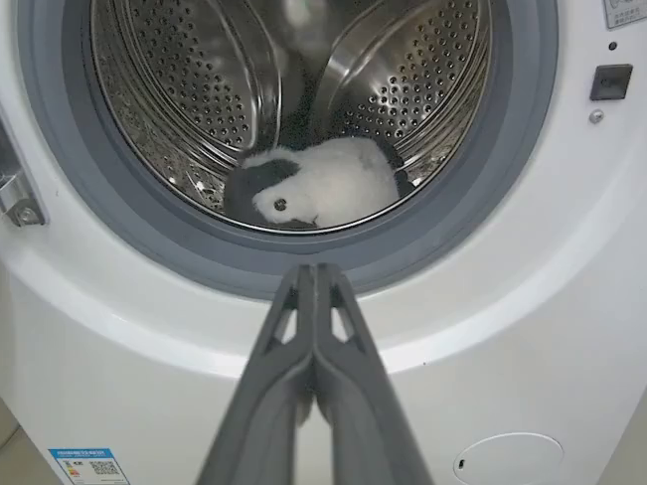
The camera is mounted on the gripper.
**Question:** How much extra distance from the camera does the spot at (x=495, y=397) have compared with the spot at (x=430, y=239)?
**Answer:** 0.073 metres

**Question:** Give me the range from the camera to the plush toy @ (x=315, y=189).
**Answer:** 0.547 metres

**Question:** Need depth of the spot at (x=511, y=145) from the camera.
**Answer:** 0.331 metres

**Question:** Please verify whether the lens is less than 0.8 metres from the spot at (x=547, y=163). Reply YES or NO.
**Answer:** YES

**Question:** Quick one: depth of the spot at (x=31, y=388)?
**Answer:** 0.452 metres

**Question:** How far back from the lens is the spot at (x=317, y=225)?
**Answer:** 0.539 metres

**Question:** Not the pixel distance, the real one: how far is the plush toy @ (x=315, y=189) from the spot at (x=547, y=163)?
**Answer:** 0.264 metres

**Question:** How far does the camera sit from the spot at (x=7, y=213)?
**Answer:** 0.362 metres

